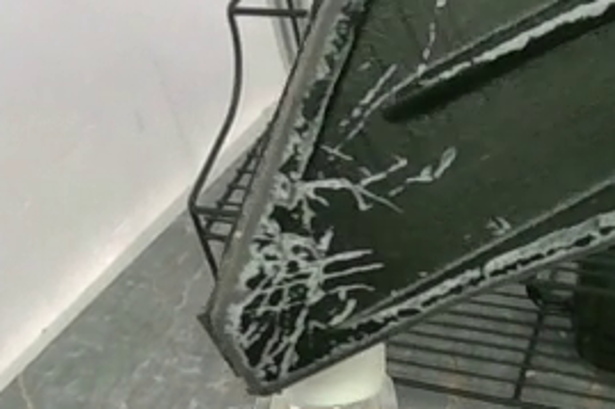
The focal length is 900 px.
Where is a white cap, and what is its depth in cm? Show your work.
Position in the image: (357, 380)
Endpoints: (299, 406), (384, 366)
Size in the image = sqrt((384 - 299)^2 + (406 - 366)^2) = 94 px
Physical size: about 1.3 cm
Distance = focal length * physical size / size in the image = 900 * 1.3 / 94 = 12.4 cm
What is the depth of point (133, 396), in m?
0.722
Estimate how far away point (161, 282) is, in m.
0.804
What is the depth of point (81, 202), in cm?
80.1
